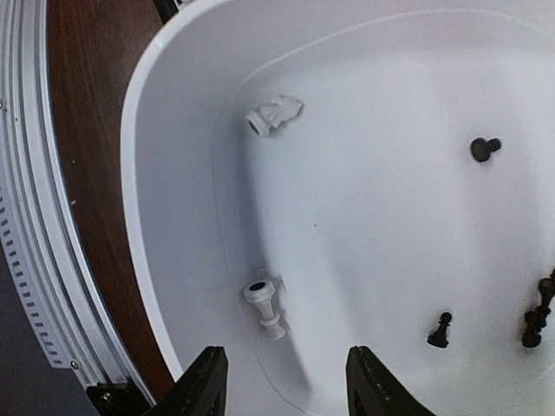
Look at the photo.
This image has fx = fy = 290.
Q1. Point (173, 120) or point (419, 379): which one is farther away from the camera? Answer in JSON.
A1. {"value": "point (419, 379)"}

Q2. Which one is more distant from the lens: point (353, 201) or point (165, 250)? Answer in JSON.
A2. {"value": "point (353, 201)"}

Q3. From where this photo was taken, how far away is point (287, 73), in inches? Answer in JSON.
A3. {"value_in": 6.4}

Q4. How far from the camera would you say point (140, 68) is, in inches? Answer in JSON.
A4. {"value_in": 4.0}

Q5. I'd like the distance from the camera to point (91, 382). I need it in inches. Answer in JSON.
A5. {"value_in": 8.3}

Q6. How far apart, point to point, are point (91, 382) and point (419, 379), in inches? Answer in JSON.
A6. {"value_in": 11.6}

